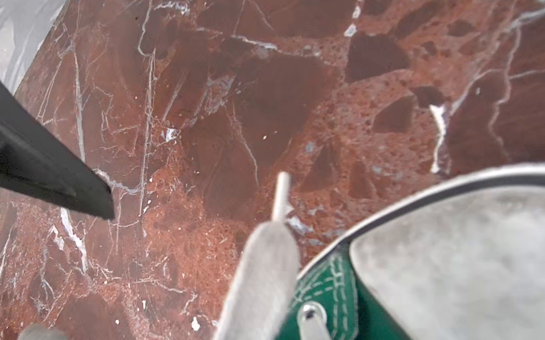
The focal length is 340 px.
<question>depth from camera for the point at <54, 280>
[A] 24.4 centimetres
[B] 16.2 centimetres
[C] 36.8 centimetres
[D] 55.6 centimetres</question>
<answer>A</answer>
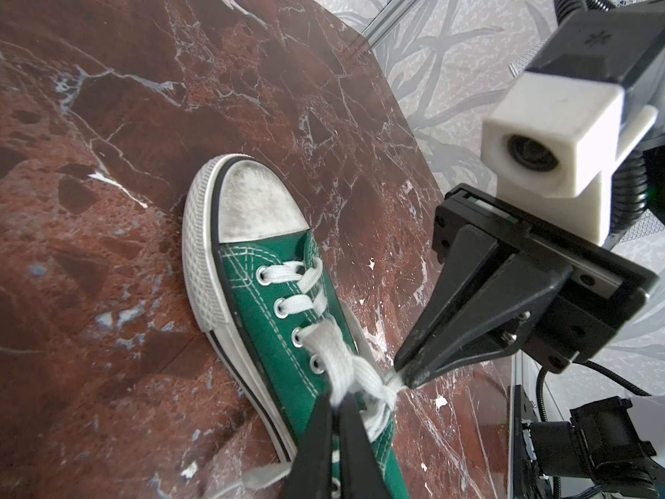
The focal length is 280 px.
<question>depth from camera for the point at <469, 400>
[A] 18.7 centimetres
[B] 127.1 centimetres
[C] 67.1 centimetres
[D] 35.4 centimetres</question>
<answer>D</answer>
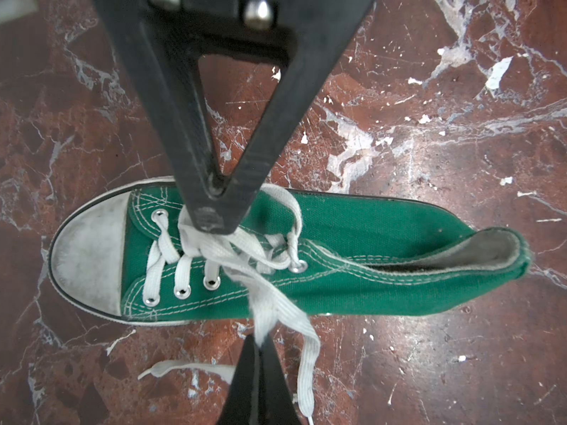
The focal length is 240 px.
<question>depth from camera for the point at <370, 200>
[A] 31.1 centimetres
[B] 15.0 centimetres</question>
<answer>B</answer>
